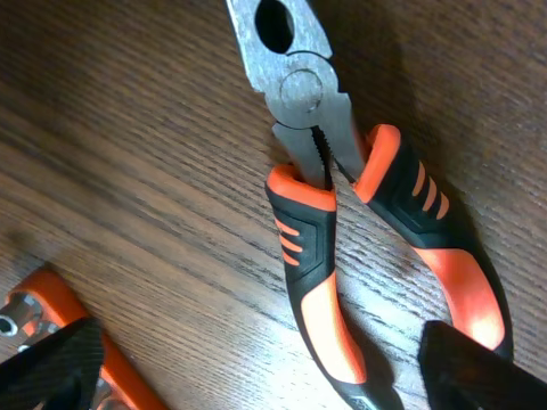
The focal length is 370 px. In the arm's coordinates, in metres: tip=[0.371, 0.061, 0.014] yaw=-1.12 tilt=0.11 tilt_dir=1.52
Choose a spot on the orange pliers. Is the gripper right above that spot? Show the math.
Orange pliers: at (308, 238)
Spot straight below the gripper: (267, 285)
Error right in the image ≈ 0.010 m
Error up in the image ≈ 0.026 m
Image right, in the arm's axes = (cos(yaw), sin(yaw)) = (cos(-1.12), sin(-1.12)) = (0.436, -0.900)
Image up, in the arm's axes = (-sin(yaw), cos(yaw)) = (0.900, 0.436)
Move = error right × image right + error up × image up = 0.010 × (0.436, -0.900) + 0.026 × (0.900, 0.436) = (0.028, 0.002) m
Target = tip + move = (0.371, 0.061) + (0.028, 0.002) = (0.399, 0.063) m
Distance to move = √(0.028² + 0.002²) = 0.028 m
Lined up (within 0.02 m)? 0.028 ≥ 0.02, so no
